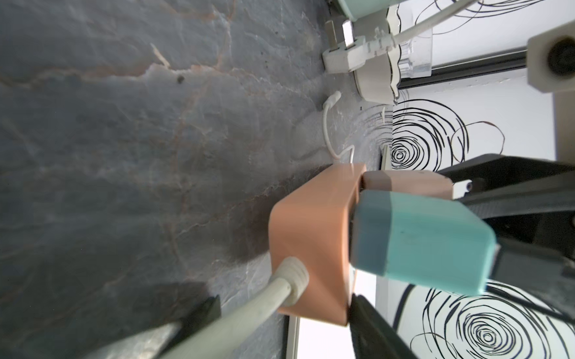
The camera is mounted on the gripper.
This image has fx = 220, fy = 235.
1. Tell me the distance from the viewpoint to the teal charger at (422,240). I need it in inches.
3.2 in
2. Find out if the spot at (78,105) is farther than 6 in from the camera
no
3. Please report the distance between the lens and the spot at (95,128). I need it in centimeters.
6.0 cm
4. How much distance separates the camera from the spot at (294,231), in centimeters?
8.8 cm
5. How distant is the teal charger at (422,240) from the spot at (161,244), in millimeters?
94 mm
